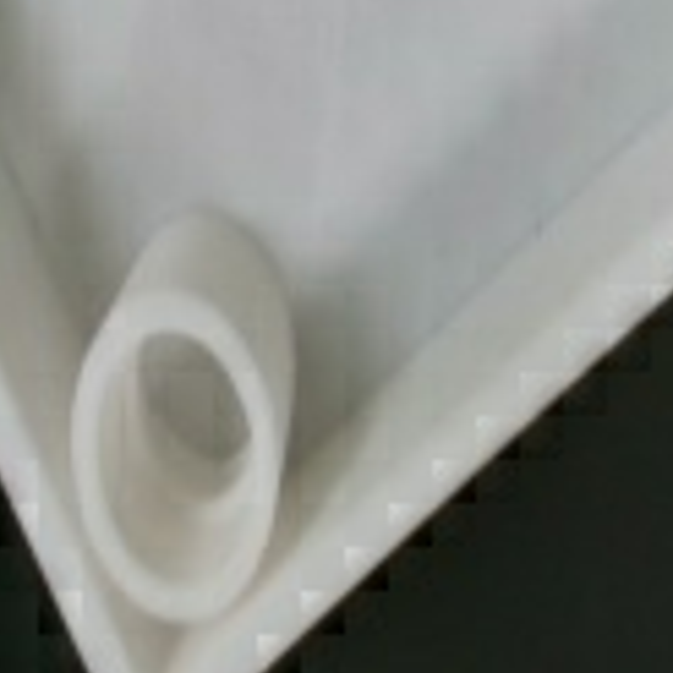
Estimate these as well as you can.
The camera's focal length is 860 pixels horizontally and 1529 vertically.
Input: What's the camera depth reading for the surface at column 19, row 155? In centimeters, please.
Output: 16
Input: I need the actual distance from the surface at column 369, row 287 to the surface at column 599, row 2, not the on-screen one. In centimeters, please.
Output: 5
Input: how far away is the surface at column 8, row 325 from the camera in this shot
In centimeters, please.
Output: 15
